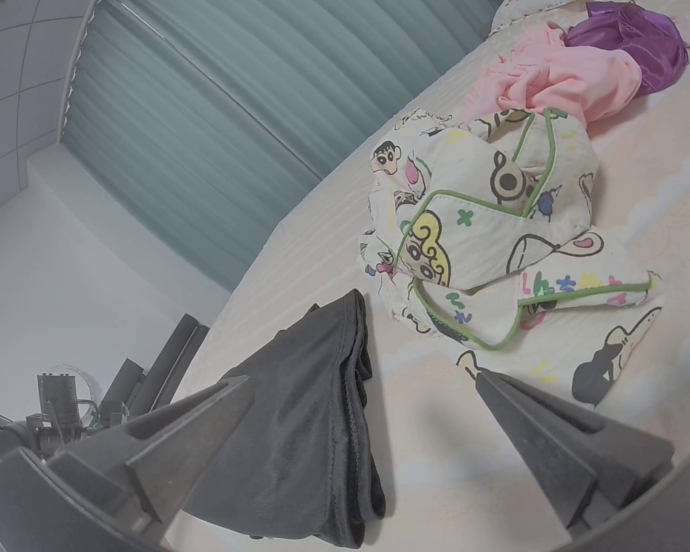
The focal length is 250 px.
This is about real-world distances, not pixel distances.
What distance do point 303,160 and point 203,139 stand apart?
2.573ft

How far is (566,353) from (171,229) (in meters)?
2.721

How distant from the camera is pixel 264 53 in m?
1.102

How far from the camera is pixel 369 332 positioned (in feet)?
0.705

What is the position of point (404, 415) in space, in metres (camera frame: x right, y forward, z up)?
(0.036, 0.141, -0.086)

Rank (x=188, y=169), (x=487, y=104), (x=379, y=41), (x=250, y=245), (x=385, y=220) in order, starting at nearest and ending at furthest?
(x=487, y=104)
(x=385, y=220)
(x=379, y=41)
(x=188, y=169)
(x=250, y=245)

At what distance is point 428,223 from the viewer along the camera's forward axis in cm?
11.3

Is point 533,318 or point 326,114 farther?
point 326,114

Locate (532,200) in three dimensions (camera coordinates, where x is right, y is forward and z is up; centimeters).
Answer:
(8.5, 9.2, 3.3)

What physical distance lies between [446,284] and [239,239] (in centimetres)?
223.7

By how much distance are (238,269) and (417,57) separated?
2274mm

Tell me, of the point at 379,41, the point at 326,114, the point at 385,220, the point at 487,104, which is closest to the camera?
the point at 487,104

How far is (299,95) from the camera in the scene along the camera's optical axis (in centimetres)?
127.6

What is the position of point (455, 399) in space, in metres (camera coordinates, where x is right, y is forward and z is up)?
(0.060, 0.123, -0.069)

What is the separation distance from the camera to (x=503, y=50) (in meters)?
0.426

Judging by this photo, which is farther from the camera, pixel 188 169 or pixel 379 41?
pixel 188 169

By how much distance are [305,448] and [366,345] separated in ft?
0.300

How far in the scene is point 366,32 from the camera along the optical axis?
99.1cm

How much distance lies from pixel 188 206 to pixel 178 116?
0.768m

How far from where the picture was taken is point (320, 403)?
167 mm

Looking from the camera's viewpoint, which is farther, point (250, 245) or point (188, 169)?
point (250, 245)

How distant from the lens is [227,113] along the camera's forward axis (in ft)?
4.502

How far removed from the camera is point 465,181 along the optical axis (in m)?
0.100
